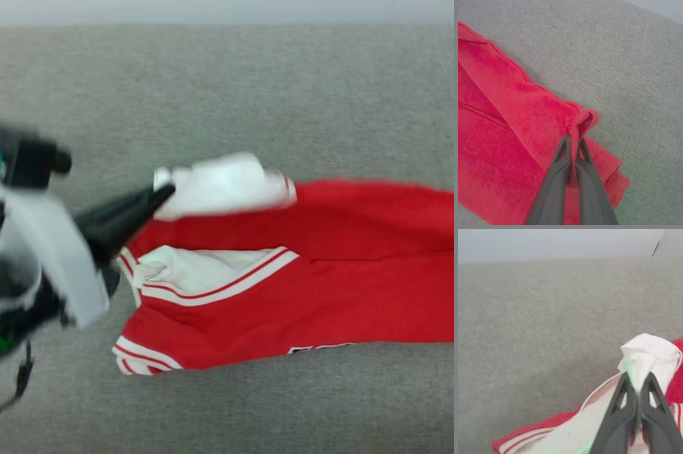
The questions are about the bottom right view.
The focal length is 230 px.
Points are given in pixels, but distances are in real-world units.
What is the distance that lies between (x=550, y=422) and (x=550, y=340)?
9.7cm

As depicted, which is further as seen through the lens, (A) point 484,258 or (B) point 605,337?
(A) point 484,258

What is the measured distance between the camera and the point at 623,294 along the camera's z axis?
350mm

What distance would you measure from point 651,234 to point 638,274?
0.830 ft

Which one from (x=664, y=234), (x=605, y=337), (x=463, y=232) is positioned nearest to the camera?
(x=605, y=337)

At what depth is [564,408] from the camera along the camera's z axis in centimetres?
22.8

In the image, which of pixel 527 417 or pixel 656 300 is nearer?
pixel 527 417

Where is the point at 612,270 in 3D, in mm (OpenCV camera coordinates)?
(69, -122, 386)

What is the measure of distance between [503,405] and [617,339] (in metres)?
0.143

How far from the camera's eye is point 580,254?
537mm

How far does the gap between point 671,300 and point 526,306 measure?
226 mm

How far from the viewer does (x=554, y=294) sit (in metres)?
0.328

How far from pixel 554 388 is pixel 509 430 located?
0.052 metres

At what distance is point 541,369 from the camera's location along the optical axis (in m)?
0.252

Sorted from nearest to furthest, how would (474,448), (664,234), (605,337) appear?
(474,448), (605,337), (664,234)

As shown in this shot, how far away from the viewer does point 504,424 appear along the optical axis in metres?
0.217

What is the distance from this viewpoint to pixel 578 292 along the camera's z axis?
337 millimetres

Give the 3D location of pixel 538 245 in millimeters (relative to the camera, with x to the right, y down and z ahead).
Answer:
(-59, -190, 482)

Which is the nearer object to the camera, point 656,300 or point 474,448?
point 474,448

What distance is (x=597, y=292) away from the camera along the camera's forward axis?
1.128 ft

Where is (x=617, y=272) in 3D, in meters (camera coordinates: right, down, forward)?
(0.078, -0.119, 0.384)

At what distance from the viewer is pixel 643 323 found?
314 millimetres

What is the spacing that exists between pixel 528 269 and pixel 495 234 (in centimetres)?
13.4
